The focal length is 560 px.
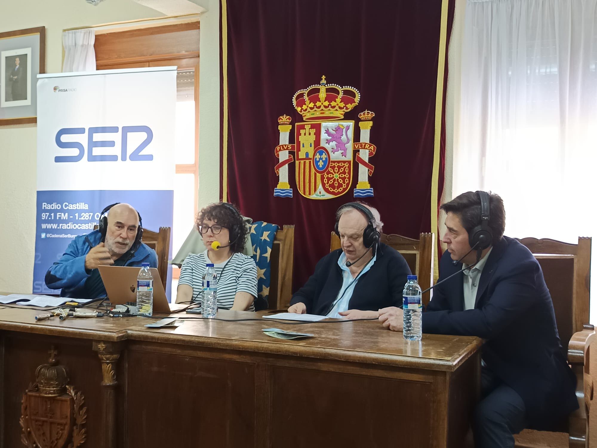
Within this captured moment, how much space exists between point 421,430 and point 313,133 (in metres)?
2.24

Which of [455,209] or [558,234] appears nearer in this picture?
[455,209]

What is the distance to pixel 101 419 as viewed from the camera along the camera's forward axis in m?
1.91

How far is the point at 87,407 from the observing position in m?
1.95

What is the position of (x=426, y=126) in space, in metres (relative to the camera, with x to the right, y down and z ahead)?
(0.72, -0.55, 3.16)

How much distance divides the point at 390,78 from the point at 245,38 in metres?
1.02

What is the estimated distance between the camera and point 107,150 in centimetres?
393

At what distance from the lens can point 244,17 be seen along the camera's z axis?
3.60 metres

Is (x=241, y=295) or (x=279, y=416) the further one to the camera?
(x=241, y=295)

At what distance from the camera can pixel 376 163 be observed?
3.28 m

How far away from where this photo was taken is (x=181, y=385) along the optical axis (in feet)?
6.00

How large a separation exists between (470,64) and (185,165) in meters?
2.11

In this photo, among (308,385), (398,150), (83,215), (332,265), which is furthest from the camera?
(83,215)

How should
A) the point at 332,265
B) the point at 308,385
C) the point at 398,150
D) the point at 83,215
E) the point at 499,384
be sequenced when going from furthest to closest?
the point at 83,215
the point at 398,150
the point at 332,265
the point at 499,384
the point at 308,385

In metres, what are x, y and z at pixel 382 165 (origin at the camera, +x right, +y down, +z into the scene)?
(0.49, -0.34, 3.26)

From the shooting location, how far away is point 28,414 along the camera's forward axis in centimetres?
205

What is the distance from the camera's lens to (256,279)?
8.91ft

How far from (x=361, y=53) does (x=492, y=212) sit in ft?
5.47

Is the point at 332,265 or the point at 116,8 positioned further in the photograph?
the point at 116,8

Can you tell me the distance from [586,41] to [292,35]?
165cm

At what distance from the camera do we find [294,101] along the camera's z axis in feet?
11.4

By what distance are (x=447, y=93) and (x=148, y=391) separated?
2.25 metres

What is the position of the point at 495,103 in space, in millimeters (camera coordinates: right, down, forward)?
(1082, -661, 3066)
